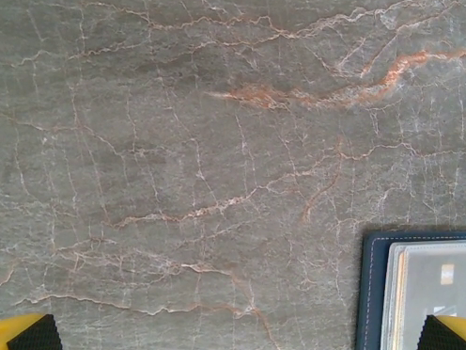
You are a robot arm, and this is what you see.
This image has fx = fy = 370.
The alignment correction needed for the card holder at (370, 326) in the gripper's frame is 2.7 inches to the right and 2.9 inches down.
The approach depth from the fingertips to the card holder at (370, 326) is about 3.0 inches.
